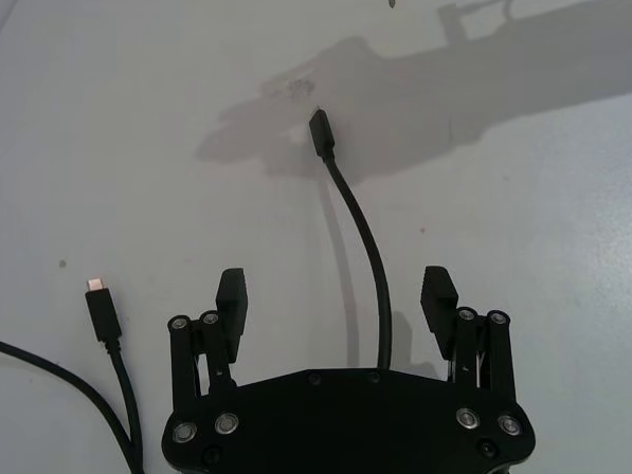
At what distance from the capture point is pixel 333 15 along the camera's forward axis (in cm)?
30.7

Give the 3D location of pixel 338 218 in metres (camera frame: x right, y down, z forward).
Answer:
(0.014, -0.011, 0.256)

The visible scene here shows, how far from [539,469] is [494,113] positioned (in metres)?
0.19

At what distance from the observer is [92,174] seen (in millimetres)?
317

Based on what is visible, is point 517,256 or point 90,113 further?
point 90,113

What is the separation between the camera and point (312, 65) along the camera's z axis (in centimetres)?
29.9

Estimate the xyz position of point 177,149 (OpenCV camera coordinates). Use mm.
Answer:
(-102, -65, 308)

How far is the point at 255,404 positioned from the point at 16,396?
0.24 metres

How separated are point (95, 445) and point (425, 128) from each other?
0.26 meters

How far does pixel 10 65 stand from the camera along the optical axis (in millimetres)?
389

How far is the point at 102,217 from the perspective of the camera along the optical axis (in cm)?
30.1

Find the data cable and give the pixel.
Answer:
(356,211)

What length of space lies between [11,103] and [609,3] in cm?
46.5

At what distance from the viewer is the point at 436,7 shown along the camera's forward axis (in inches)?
11.09

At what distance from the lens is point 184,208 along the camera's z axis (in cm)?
28.8

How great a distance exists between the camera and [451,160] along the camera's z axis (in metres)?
0.24

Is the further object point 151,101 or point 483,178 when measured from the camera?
point 151,101
